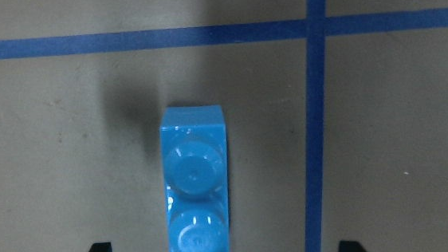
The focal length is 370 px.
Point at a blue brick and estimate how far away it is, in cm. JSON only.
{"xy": [193, 131], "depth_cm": 17.2}
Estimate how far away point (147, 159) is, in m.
0.201
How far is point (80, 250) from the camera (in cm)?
21.6
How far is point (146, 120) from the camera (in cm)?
19.4
